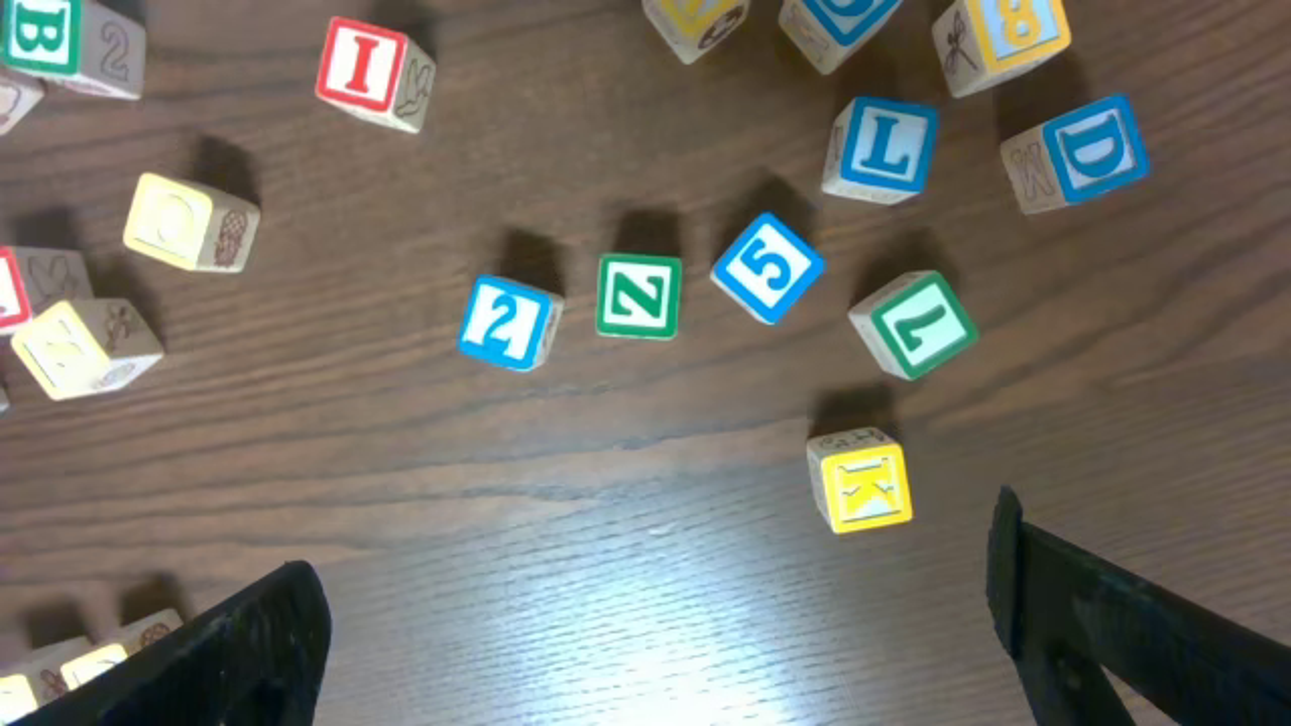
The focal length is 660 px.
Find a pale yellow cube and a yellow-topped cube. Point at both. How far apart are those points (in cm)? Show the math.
Pale yellow cube: pixel (190, 224), depth ≈ 24.7 cm
Yellow-topped cube: pixel (854, 456), depth ≈ 24.2 cm
Difference in the image plane ≈ 26.5 cm
Depth difference = 24.7 − 24.2 = 0.5 cm
Distance = √(difference in the image plane² + depth difference²) = √(26.5² + 0.5²) = 26.5 cm
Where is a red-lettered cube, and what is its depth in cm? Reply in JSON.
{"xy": [374, 71], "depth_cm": 23.8}
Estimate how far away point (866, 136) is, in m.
0.232
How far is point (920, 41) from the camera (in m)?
0.257
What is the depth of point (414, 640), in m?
0.291
